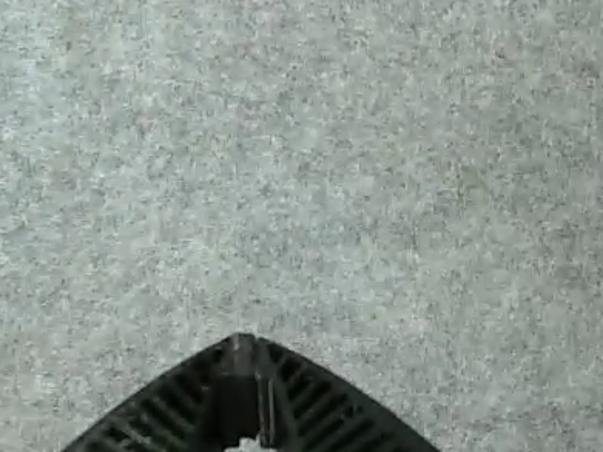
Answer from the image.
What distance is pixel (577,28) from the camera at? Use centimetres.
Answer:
27.8 centimetres
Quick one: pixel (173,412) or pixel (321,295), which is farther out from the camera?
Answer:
pixel (321,295)
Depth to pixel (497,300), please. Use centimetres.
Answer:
27.4 centimetres
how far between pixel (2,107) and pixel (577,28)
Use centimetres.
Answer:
22.6 centimetres
